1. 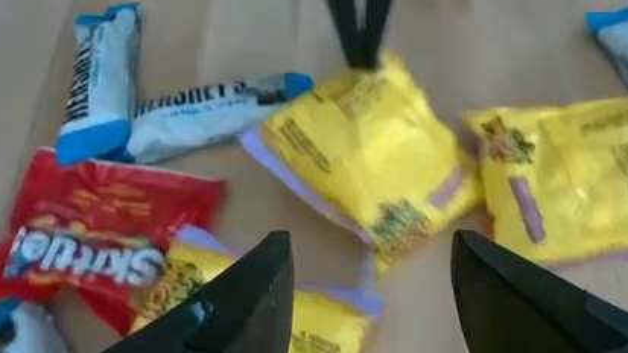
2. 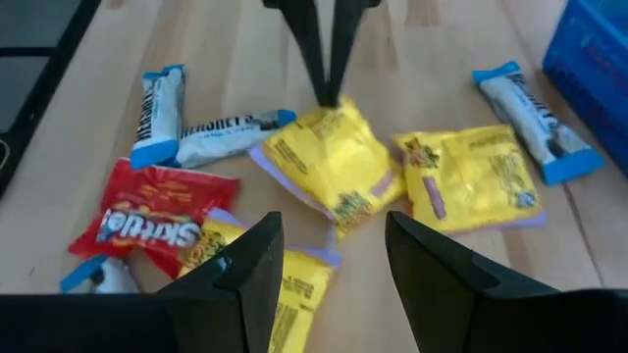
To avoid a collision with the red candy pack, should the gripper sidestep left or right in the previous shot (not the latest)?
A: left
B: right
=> B
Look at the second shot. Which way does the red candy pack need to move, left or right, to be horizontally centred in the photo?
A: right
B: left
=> A
